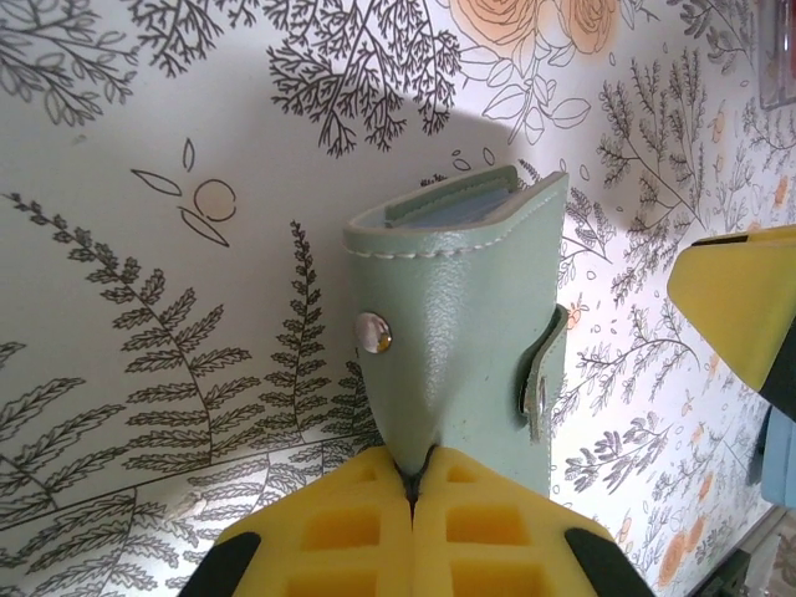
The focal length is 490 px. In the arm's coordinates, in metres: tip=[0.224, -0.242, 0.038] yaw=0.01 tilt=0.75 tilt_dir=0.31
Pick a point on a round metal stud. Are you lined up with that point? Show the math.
Round metal stud: at (371, 330)
Where the gripper would land if it went straight down: (337, 428)
Error right in the image: about -0.011 m (measured parallel to the ground, though from here the point appears right of the landing spot)
Error up in the image: about 0.032 m
Image right, in the arm's axes = (cos(yaw), sin(yaw)) = (cos(0.01), sin(0.01)) = (1.000, 0.010)
Image up, in the arm's axes = (-sin(yaw), cos(yaw)) = (-0.010, 1.000)
Move = error right * image right + error up * image up = -0.011 * (1.000, 0.010) + 0.032 * (-0.010, 1.000) = (-0.011, 0.032) m
New position = tip + move = (0.224, -0.242) + (-0.011, 0.032) = (0.213, -0.210) m
Distance to move = sqrt((-0.011)^2 + 0.032^2) = 0.034 m
Lined up (within 0.02 m)? 0.034 >= 0.02, so no
